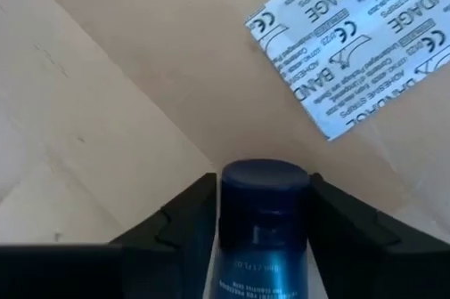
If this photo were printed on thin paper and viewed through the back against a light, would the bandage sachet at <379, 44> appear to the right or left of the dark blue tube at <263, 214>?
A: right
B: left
B
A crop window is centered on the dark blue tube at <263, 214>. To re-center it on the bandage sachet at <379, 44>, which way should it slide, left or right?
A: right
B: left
A
